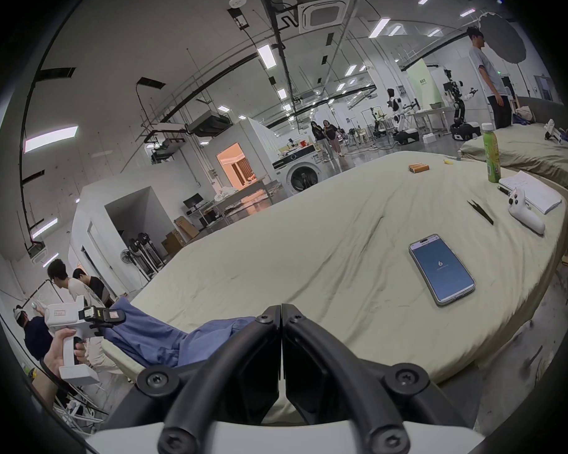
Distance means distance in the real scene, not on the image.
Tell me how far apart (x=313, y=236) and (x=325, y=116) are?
876.1cm

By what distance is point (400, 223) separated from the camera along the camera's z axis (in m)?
0.385

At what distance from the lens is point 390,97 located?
10.697 ft

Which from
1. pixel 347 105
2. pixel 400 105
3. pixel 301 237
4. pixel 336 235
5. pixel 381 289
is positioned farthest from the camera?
pixel 347 105

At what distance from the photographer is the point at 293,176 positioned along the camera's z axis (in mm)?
2264

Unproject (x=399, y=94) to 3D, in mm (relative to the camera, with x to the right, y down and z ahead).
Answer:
(4150, -4792, 4277)

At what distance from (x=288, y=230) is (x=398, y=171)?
57.7 cm

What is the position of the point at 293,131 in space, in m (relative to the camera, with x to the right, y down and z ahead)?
(0.444, -4.710, 7.904)

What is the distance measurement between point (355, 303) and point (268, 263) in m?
0.320

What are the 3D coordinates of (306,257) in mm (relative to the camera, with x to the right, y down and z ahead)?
(60, 83, 471)

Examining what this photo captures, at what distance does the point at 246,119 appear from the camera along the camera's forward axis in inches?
244.75

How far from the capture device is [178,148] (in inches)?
232.02

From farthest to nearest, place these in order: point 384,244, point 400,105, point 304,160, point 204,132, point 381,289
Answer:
point 204,132
point 400,105
point 304,160
point 384,244
point 381,289

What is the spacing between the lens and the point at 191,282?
0.680 m

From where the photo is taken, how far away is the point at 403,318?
0.649ft

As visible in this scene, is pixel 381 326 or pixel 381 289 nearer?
pixel 381 326

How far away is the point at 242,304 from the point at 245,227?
2.243 ft

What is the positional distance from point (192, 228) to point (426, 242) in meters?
6.497

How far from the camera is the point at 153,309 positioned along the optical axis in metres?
0.602

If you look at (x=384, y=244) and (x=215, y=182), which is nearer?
(x=384, y=244)

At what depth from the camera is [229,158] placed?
7.010 meters

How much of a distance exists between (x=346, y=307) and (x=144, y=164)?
330.68 inches

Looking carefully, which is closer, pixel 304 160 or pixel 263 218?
pixel 263 218
